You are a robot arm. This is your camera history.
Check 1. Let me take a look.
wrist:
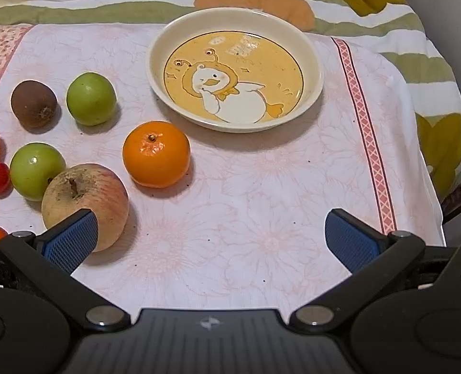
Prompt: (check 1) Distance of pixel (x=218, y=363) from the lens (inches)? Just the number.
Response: 2.0

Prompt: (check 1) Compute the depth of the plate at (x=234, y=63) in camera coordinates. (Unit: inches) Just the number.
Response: 15.9

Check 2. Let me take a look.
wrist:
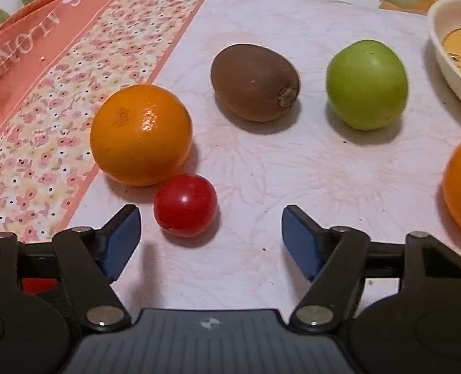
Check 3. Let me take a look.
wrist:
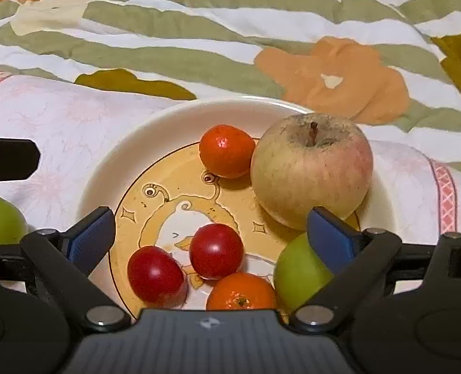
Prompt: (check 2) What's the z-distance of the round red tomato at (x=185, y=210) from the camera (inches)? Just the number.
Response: 6.6

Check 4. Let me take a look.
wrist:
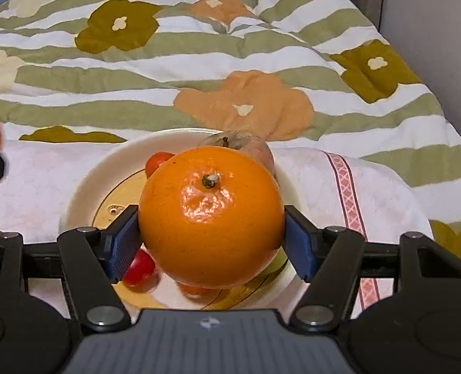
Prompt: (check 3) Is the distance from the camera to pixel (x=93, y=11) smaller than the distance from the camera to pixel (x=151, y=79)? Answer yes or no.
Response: No.

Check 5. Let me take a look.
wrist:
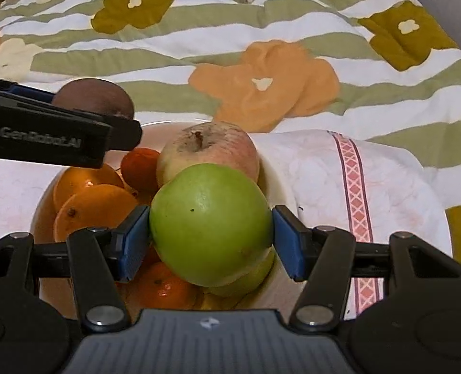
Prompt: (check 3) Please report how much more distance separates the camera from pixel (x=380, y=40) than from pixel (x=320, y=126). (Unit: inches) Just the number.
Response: 16.1

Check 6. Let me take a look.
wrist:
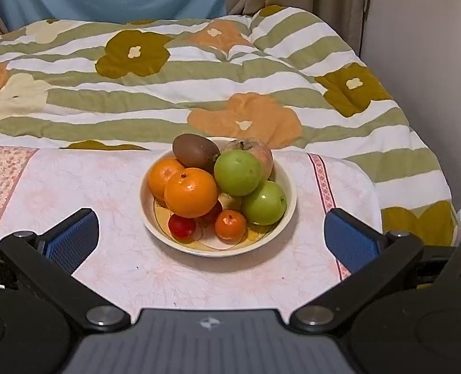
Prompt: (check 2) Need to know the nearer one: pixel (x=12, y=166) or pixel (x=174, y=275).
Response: pixel (x=174, y=275)

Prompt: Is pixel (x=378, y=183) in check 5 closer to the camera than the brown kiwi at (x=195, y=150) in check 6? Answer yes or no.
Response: Yes.

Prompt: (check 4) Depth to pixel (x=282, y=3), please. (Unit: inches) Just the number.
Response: 38.6

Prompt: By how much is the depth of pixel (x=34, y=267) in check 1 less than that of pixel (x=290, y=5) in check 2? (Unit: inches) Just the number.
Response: 9.1

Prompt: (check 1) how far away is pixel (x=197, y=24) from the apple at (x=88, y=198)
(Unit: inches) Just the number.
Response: 10.9

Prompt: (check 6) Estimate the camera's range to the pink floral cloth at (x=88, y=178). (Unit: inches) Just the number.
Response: 19.4

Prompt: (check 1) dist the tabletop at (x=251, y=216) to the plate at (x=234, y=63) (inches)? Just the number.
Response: 7.5

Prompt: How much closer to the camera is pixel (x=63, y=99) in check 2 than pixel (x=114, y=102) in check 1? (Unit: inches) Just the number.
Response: 3.5

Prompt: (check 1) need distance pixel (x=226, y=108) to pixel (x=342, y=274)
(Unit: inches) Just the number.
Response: 8.0

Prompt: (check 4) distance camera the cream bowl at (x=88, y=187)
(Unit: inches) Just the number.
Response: 11.7

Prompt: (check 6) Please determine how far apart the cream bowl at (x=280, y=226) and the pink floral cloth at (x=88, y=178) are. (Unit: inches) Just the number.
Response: 11.1

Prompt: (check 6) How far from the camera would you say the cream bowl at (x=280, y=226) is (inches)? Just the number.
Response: 15.8

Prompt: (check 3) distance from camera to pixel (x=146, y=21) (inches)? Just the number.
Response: 26.9

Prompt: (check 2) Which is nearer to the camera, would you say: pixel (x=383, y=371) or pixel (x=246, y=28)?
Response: pixel (x=383, y=371)

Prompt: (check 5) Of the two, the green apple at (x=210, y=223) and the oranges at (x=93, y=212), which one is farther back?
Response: oranges

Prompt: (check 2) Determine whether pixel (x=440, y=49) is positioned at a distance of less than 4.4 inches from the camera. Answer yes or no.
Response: No.

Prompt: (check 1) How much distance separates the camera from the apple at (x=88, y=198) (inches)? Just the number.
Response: 9.7

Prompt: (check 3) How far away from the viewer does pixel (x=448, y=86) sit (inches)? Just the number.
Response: 21.8

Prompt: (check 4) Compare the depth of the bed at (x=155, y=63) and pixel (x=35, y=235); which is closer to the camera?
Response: pixel (x=35, y=235)

